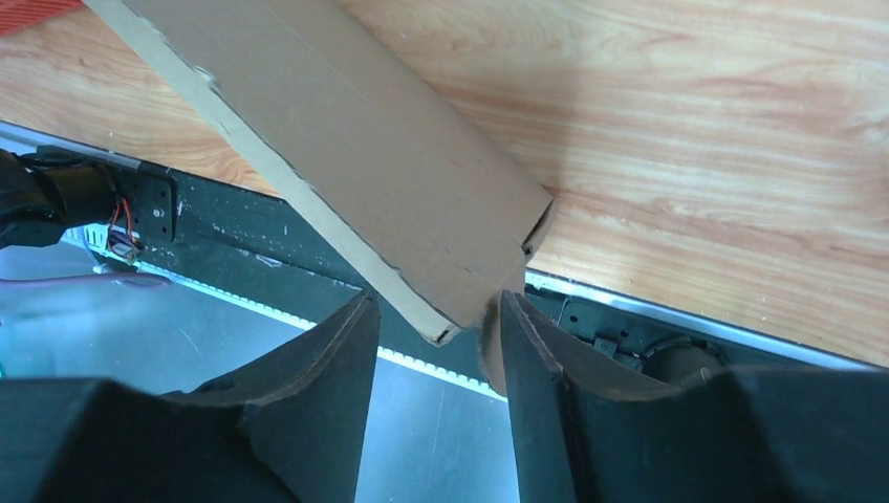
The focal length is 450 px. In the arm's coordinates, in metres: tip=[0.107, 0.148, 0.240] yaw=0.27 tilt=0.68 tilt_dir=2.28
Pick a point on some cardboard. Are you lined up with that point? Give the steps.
Cardboard: pixel (420, 201)
Where the gripper would land if lowered straight down: (422, 303)
Error right in the picture ≈ -0.008 m
Error up in the picture ≈ 0.029 m
Picture right, in the arm's axes = (cos(yaw), sin(yaw)) = (cos(0.27), sin(0.27)) = (0.964, 0.267)
Picture up, in the arm's axes = (-sin(yaw), cos(yaw)) = (-0.267, 0.964)
Move = error right × picture right + error up × picture up = -0.008 × (0.964, 0.267) + 0.029 × (-0.267, 0.964) = (-0.015, 0.026) m
New position = tip + move = (0.107, 0.148) + (-0.015, 0.026) = (0.092, 0.174) m
Length of the move = √((-0.015)² + 0.026²) = 0.030 m
Lined up (within 0.02 m)? 0.030 ≥ 0.02, so no
